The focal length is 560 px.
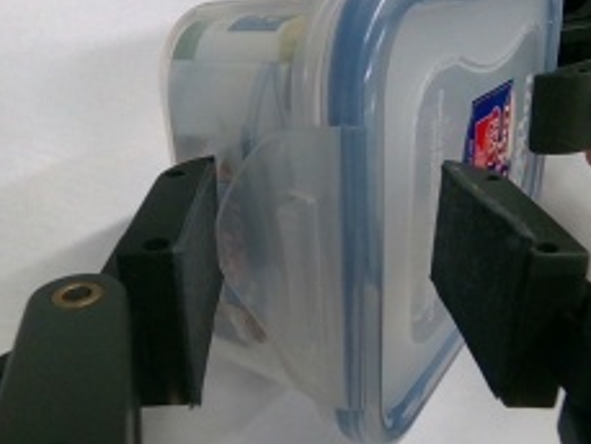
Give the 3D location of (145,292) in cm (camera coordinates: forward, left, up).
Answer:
(8.1, 2.2, -1.0)

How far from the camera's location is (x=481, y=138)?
0.516 ft

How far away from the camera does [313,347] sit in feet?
0.371

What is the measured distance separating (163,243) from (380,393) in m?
0.061

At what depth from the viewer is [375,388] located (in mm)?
113

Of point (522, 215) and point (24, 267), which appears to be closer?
point (522, 215)

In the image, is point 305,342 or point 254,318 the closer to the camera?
point 305,342

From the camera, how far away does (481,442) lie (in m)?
0.188

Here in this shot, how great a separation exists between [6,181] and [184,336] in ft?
0.269

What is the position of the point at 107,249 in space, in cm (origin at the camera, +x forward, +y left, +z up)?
(14.4, 4.8, -0.7)

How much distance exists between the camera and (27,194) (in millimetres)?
138

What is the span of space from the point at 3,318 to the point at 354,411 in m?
0.078

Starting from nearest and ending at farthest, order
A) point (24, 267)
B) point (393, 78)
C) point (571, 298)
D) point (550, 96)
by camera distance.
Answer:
point (571, 298) < point (393, 78) < point (24, 267) < point (550, 96)

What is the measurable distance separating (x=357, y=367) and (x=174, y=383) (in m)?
0.039

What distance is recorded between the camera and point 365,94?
0.093 m

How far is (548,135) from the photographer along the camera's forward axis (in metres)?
0.157

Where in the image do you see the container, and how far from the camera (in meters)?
(390, 101), 0.101 meters

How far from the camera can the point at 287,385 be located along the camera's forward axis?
0.500 feet
